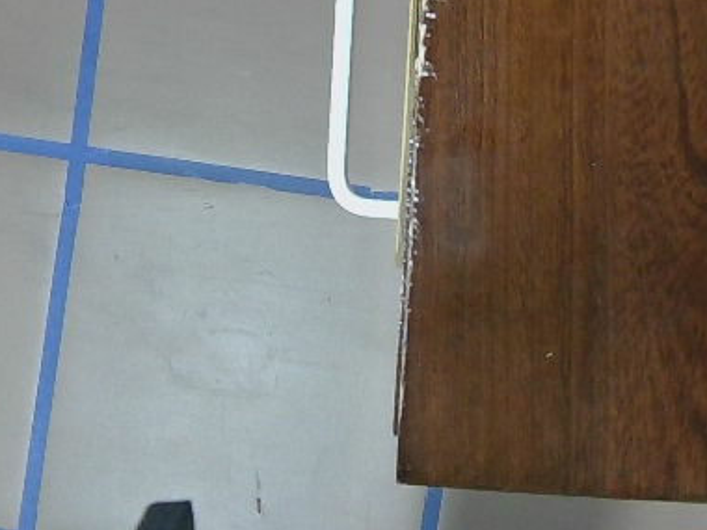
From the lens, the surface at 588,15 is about 29.1 centimetres away.
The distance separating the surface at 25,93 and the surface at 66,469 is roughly 23.1 centimetres.
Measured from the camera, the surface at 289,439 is 53.3 centimetres away.
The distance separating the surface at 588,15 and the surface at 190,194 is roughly 29.6 centimetres.
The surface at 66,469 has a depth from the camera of 54.4 centimetres.
